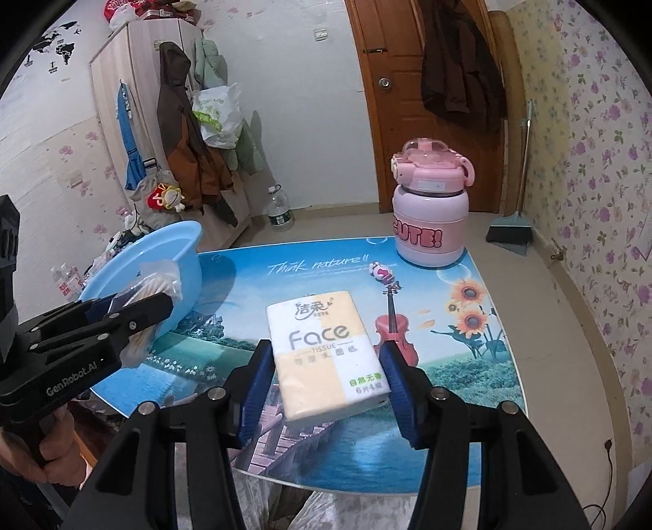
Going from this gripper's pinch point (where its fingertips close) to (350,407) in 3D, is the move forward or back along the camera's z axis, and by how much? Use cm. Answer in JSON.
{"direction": "back", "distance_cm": 4.0}

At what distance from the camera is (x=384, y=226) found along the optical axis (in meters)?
1.509

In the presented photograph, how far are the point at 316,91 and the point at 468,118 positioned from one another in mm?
909

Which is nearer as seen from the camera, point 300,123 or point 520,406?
point 520,406

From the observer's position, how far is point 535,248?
1.050 metres

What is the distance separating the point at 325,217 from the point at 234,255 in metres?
1.375

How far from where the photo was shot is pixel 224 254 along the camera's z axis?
44.9 centimetres

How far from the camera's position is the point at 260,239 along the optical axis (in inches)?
65.49

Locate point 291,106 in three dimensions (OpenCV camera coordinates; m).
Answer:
(-0.218, -1.081, 1.275)

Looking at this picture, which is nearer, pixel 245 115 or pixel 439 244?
pixel 439 244

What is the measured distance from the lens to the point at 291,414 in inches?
3.32

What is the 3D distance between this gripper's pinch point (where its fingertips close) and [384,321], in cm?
14.0

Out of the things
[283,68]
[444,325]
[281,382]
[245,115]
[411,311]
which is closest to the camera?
[281,382]

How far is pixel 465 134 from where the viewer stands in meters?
1.165

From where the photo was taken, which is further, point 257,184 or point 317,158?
point 257,184

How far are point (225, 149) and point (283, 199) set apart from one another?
0.609 m

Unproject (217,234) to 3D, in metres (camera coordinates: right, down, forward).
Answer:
(-0.668, -0.276, 1.410)

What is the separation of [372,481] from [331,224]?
1605mm

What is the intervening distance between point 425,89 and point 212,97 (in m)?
1.140

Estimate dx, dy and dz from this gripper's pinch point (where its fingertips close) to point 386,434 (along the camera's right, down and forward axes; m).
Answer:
(0.044, 0.081, 0.030)

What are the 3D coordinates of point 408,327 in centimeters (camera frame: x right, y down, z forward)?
(8.4, 4.9, 24.1)

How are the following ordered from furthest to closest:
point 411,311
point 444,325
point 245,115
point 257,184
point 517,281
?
point 257,184 → point 245,115 → point 517,281 → point 411,311 → point 444,325

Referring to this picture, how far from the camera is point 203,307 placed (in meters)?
0.326

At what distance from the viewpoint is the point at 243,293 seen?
0.335 meters

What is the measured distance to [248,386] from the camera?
78 mm

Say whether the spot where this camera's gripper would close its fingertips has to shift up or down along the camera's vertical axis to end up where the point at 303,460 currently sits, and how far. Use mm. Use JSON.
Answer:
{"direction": "down", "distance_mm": 100}

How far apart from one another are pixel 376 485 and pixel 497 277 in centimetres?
116.3
